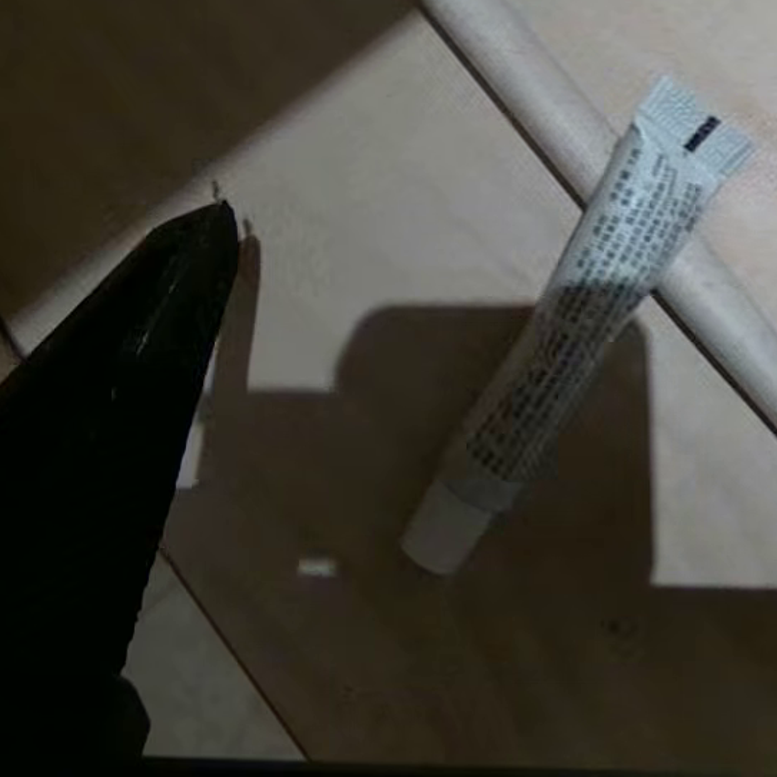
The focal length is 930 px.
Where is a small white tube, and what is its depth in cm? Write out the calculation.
Location: (680, 152)
Opposite edges: (411, 556), (707, 111)
Size in the image = sqrt((707 - 411)^2 + (556 - 111)^2) = 534 px
Physical size: about 8.0 cm
Depth = focal length * physical size / size in the image = 930 * 8.0 / 534 = 13.9 cm
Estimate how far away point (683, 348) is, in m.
0.138
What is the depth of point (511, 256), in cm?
14.1
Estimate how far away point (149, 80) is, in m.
0.146
